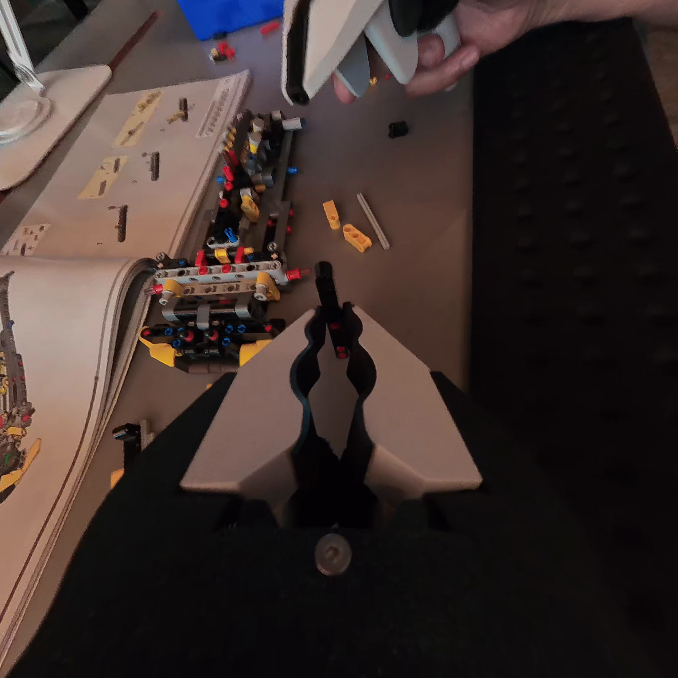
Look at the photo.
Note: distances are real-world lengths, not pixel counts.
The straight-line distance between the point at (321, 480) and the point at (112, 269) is one hundred ninety-three millimetres.
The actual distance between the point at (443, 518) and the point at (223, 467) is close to forty-eight millimetres.
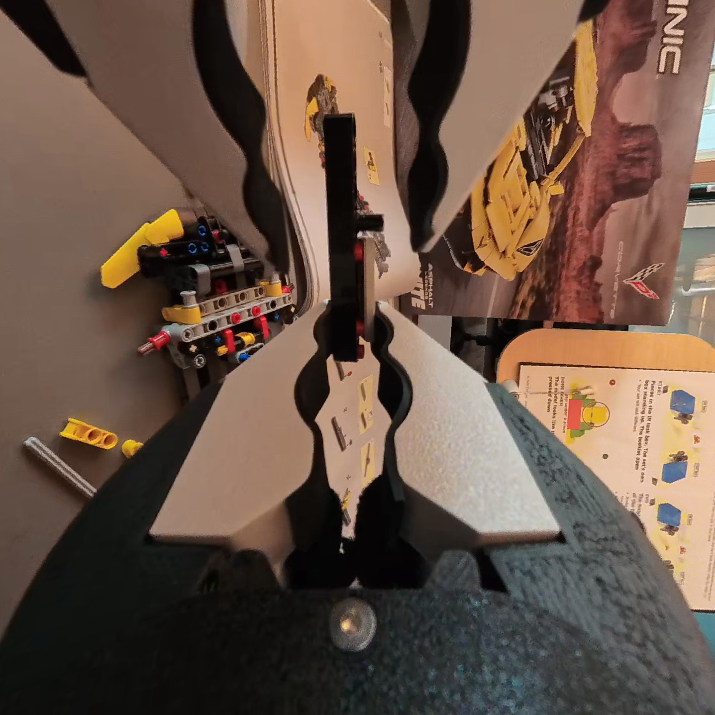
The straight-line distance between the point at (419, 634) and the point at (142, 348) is one hundred eighty-four millimetres.
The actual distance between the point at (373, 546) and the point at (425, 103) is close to two hundred thirty-three millimetres.
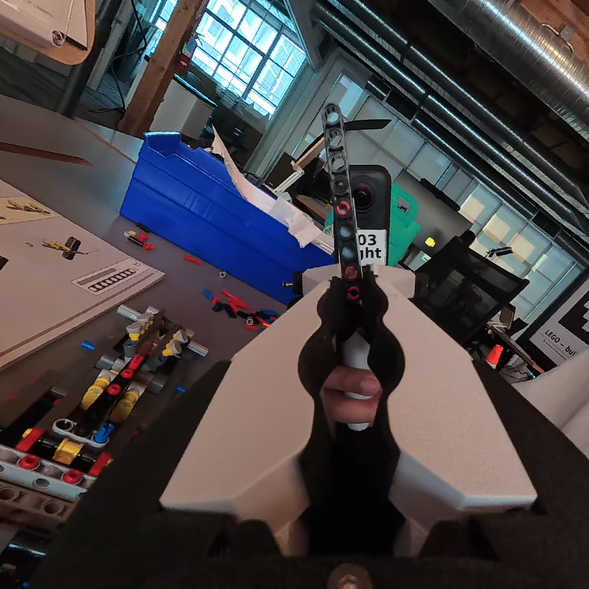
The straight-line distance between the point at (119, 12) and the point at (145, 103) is one thousand seven hundred sixty-six millimetres.
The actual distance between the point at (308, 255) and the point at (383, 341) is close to four hundred forty millimetres.
